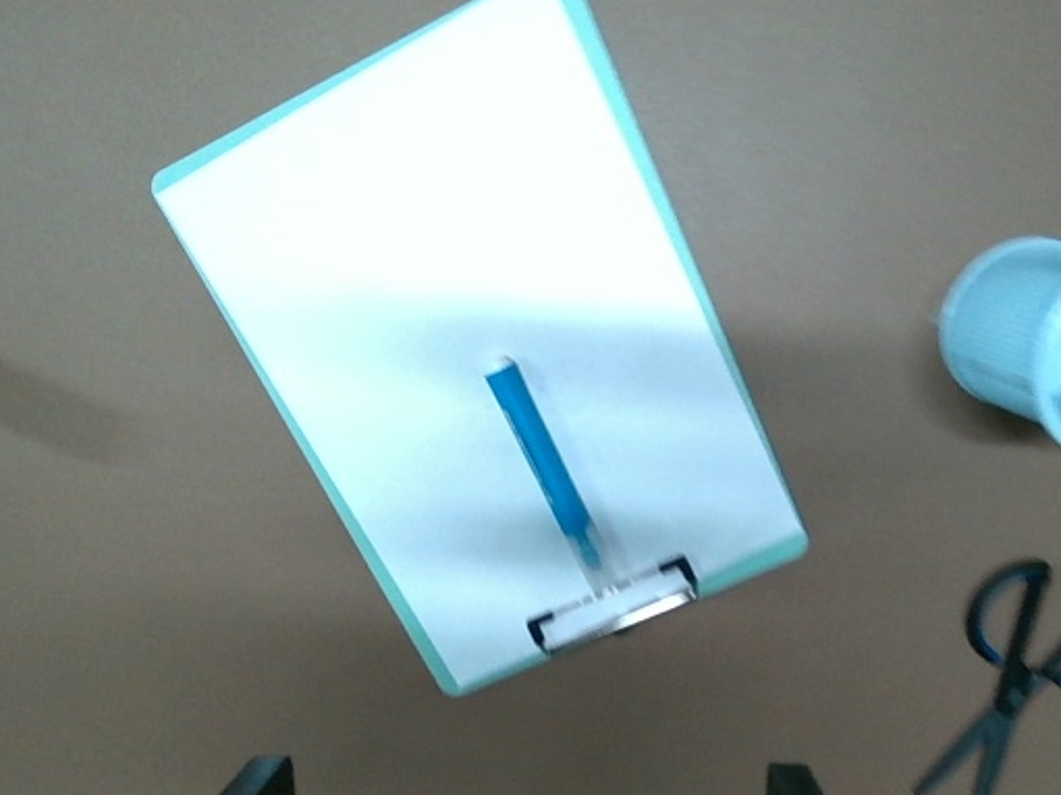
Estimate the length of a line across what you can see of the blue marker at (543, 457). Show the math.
Actual span ≈ 12.1 cm
Endpoints: (500, 369), (601, 572)
Span in the image = √((601 - 500)² + (572 - 369)²) = 227 px
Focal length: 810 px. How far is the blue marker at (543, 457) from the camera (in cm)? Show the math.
Distance = focal length × actual span / span in the image = 810 × 12.1 / 227 = 43.2 cm
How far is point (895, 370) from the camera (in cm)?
40.5
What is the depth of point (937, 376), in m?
0.405
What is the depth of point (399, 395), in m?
0.411
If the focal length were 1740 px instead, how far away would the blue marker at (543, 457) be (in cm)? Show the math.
Distance = focal length × actual span / span in the image = 1740 × 12.1 / 227 = 92.7 cm
